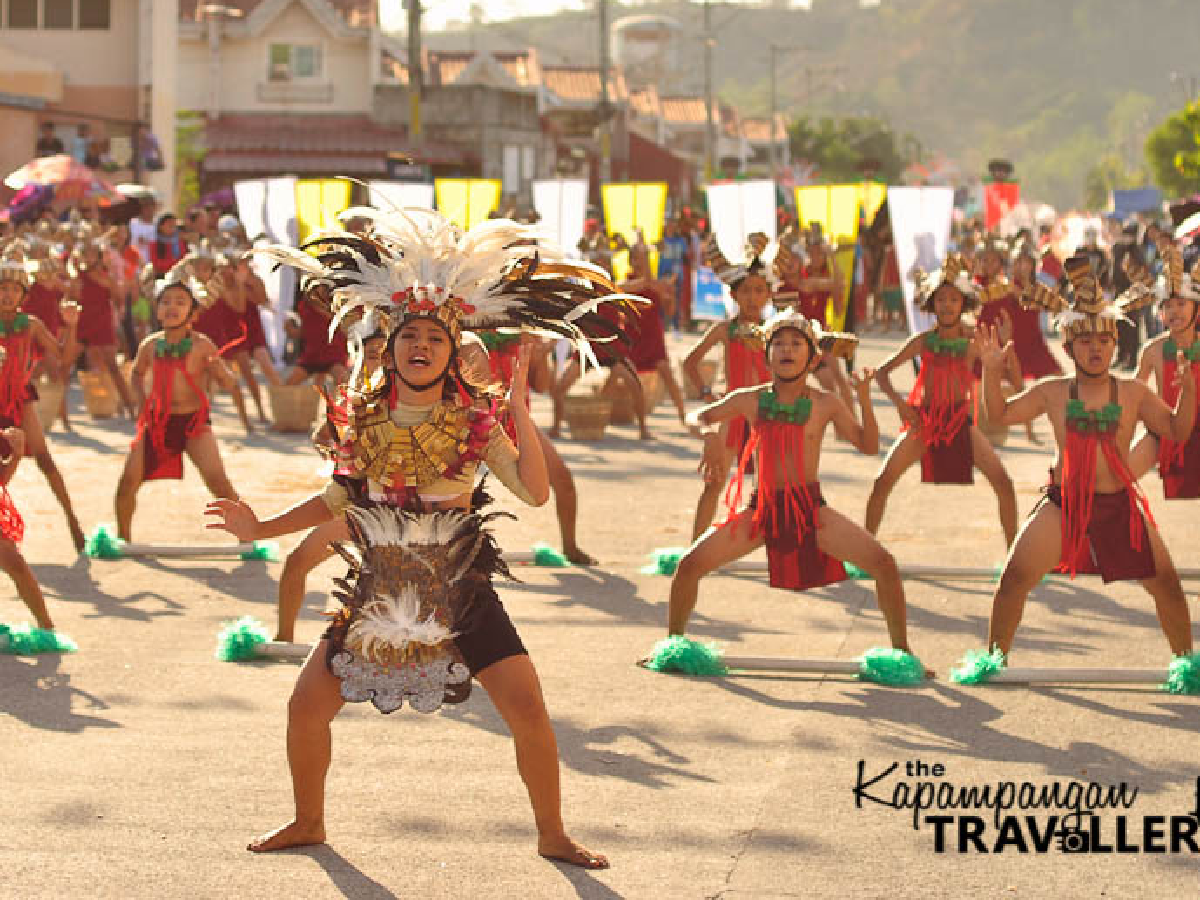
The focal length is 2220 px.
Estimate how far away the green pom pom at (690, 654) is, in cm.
871.9
